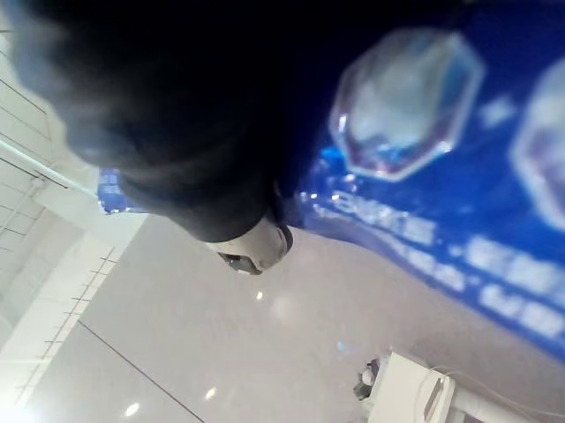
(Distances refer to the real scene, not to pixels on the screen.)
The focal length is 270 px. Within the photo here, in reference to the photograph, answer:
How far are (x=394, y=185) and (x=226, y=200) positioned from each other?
43mm

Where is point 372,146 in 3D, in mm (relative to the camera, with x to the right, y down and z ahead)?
(22, -17, 61)

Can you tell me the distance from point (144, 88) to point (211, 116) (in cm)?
1.4

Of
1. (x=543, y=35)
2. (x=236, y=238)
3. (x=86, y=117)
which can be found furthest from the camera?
(x=236, y=238)

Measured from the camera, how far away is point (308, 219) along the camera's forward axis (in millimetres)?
81

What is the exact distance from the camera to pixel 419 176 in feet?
0.171

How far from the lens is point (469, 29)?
0.043m

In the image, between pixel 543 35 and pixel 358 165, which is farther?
pixel 358 165

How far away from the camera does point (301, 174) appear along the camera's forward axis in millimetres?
74

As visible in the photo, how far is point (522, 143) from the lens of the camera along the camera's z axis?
1.60 inches

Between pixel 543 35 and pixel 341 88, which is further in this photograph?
pixel 341 88

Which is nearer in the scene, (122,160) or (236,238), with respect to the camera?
(122,160)

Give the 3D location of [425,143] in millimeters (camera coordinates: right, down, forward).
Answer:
(28, -15, 51)

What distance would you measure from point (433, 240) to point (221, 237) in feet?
0.196

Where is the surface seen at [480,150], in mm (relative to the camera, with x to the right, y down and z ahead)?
(34, -12, 44)

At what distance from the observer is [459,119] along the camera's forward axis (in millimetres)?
46

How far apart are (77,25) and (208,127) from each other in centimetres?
2.9

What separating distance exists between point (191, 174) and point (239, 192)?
0.015 meters

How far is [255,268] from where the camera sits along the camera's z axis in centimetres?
10.8

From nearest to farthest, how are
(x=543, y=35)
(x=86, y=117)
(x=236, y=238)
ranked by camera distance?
(x=543, y=35) → (x=86, y=117) → (x=236, y=238)

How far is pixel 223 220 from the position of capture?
8.0 centimetres

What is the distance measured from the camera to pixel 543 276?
0.040 metres
